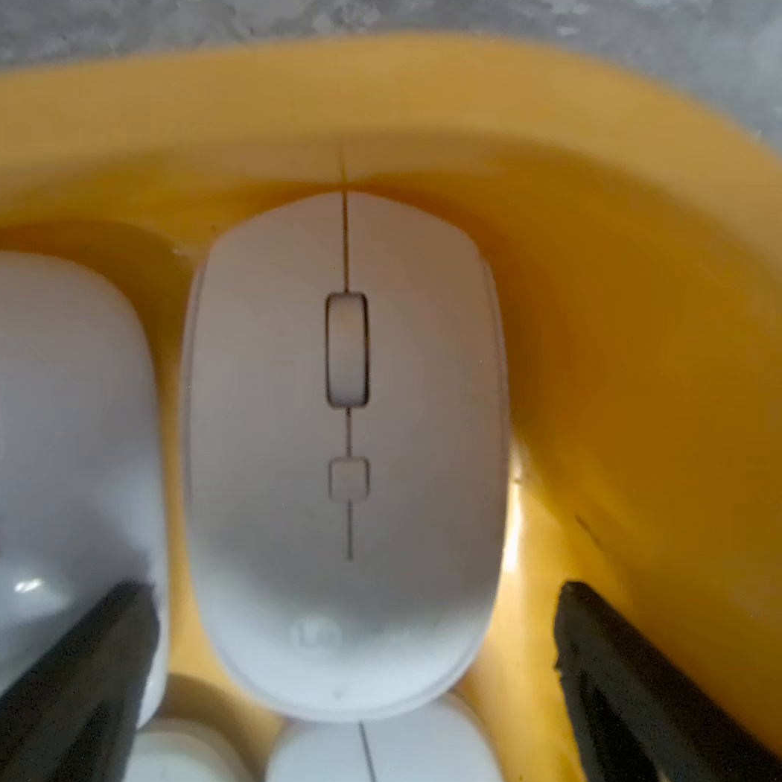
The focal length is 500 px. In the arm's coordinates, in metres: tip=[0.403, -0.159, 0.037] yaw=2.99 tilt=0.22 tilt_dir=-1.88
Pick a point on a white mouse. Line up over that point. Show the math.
White mouse: pixel (367, 641)
Spot straight below the gripper: (356, 616)
Offset right in the picture ≈ 0.001 m
Offset up in the picture ≈ 0.007 m (measured in the arm's xy plane; from this camera angle, the point appears below the landing spot)
Picture right, in the arm's axes = (cos(yaw), sin(yaw)) = (cos(2.99), sin(2.99)) = (-0.989, 0.151)
Picture up, in the arm's axes = (-sin(yaw), cos(yaw)) = (-0.151, -0.989)
Move = offset right × picture right + offset up × picture up = 0.001 × (-0.989, 0.151) + 0.007 × (-0.151, -0.989) = (-0.002, -0.007) m
Goal = tip + move = (0.403, -0.159) + (-0.002, -0.007) = (0.401, -0.166) m
Distance to move = √((-0.002)² + (-0.007)²) = 0.007 m
Lined up before moving (within 0.02 m)? 0.007 < 0.02, so yes
